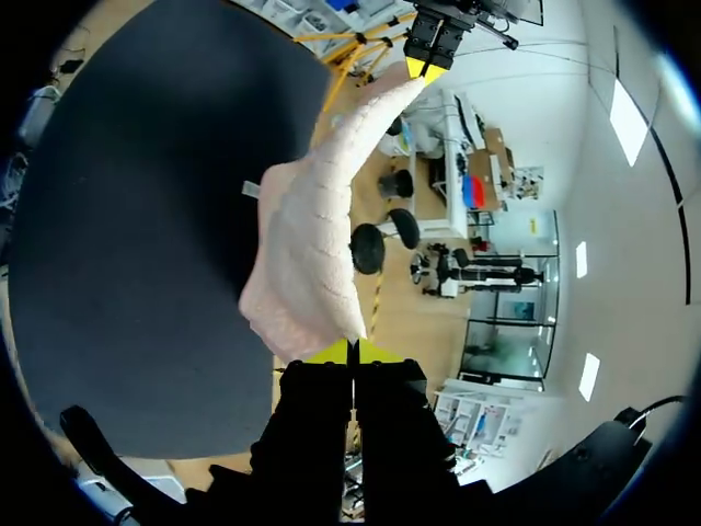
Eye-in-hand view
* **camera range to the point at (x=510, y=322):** 3461 millimetres.
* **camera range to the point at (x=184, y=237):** 337 millimetres.
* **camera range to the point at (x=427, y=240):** 2586 millimetres.
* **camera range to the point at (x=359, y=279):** 1783 millimetres.
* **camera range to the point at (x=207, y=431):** 323 millimetres.
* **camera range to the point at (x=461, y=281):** 2514 millimetres.
